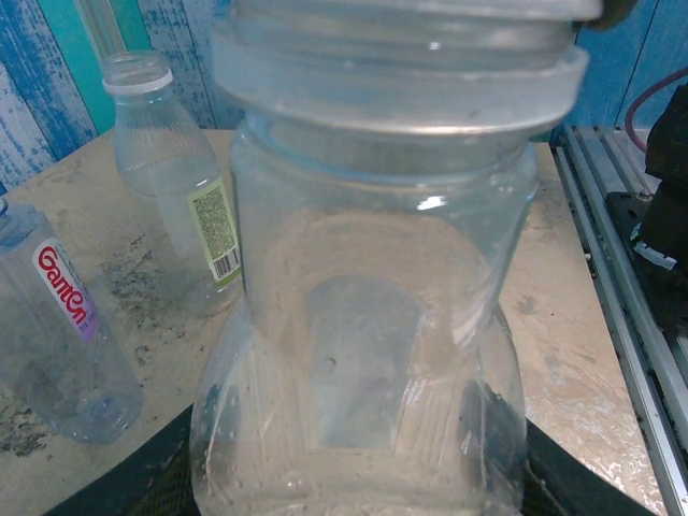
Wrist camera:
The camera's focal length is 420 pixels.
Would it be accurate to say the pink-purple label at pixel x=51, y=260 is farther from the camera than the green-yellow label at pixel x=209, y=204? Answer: no
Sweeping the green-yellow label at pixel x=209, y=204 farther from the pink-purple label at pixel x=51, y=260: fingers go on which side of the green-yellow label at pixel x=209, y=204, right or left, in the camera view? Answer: left
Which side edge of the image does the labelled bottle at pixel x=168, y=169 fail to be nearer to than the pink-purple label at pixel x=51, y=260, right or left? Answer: left
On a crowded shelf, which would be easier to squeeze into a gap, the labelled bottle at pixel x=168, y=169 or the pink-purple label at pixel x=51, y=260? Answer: the pink-purple label
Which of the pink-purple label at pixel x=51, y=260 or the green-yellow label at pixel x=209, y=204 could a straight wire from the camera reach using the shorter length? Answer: the pink-purple label
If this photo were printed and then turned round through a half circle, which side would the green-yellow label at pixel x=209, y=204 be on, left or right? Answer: right
